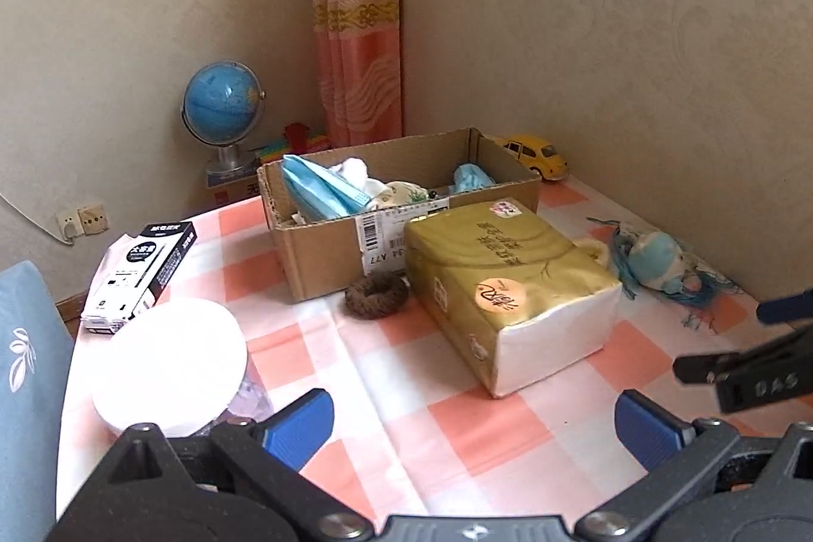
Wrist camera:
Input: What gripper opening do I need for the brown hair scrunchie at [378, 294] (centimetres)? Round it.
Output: 5cm
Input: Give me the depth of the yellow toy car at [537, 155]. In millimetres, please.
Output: 518mm
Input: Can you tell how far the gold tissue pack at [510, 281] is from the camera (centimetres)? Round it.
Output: 27cm
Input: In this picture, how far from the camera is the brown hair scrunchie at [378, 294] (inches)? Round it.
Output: 14in
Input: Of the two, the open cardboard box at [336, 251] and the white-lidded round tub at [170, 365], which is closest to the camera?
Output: the white-lidded round tub
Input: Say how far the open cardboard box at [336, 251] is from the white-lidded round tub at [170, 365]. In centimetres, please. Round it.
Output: 16cm
